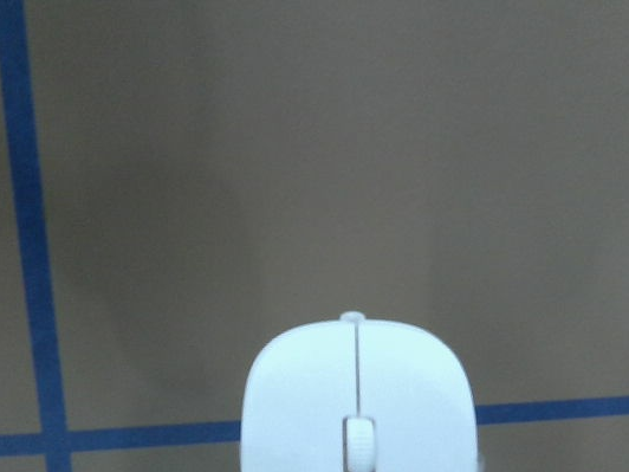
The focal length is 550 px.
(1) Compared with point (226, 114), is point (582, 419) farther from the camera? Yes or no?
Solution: yes
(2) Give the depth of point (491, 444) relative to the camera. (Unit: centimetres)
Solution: 25.7
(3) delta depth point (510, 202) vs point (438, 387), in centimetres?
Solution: 9.7
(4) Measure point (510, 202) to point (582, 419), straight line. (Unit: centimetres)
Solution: 11.7
